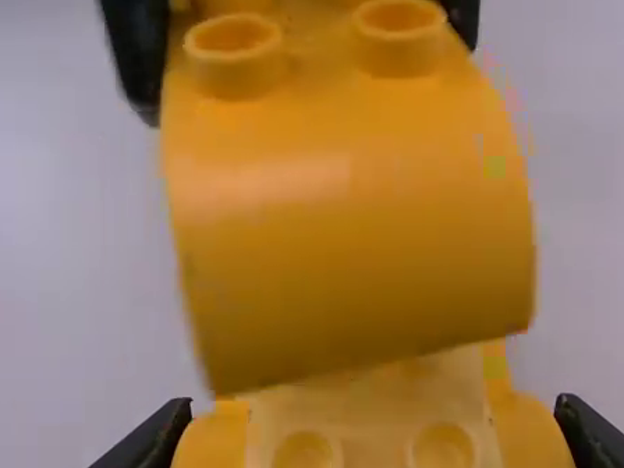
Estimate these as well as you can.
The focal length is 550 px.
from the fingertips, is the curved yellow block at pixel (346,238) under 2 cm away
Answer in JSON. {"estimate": false}
